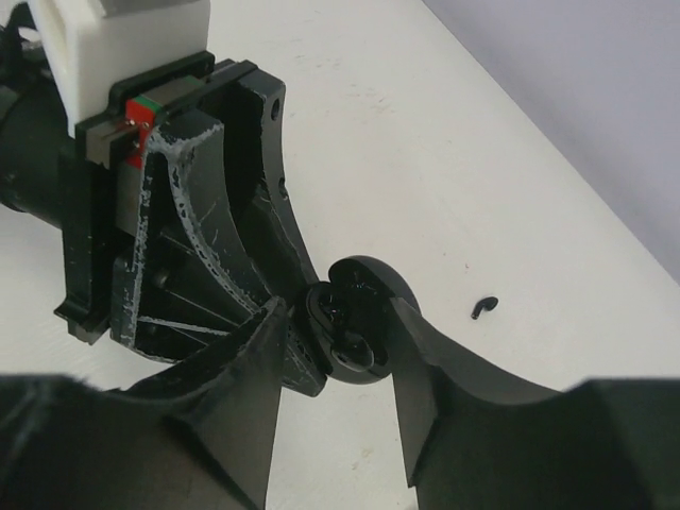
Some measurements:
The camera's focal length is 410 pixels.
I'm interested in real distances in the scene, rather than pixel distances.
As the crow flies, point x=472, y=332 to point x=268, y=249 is 11.5 inches.
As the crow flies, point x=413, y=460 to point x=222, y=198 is 3.7 inches.
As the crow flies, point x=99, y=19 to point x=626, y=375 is 21.5 inches.
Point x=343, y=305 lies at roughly 6.5 inches from the camera.
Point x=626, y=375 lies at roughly 17.7 inches from the camera.
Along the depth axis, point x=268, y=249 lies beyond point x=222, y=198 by 1.7 inches.
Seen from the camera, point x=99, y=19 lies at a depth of 3.7 inches.
